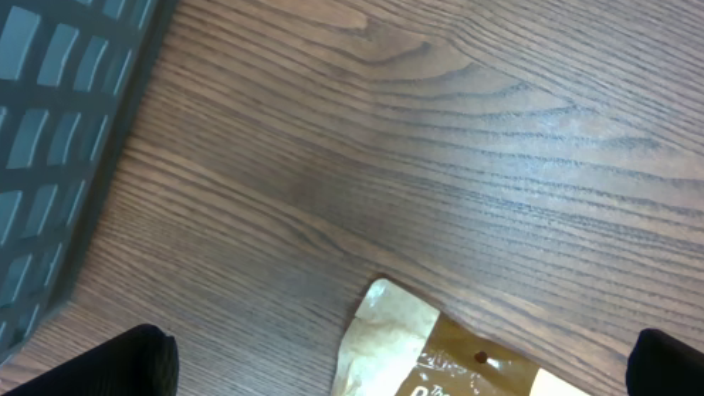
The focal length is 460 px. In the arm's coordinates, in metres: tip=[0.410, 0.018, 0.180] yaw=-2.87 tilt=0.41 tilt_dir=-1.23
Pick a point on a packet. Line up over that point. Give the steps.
Packet: at (435, 386)
Spot straight below the gripper: (399, 232)
Offset right in the picture: about 0.020 m
Offset up in the picture: about -0.087 m
Picture right, in the arm's axes = (cos(yaw), sin(yaw)) = (cos(-2.87), sin(-2.87)) = (-0.963, -0.268)
Picture up, in the arm's axes = (-sin(yaw), cos(yaw)) = (0.268, -0.963)
Move = offset right * picture right + offset up * picture up = 0.020 * (-0.963, -0.268) + (-0.087) * (0.268, -0.963) = (-0.043, 0.078) m
Target = tip + move = (0.410, 0.018) + (-0.043, 0.078) = (0.367, 0.096) m
Distance to move = sqrt((-0.043)^2 + 0.078^2) = 0.089 m
Lined up already (within 0.02 m)? 0.089 >= 0.02, so no
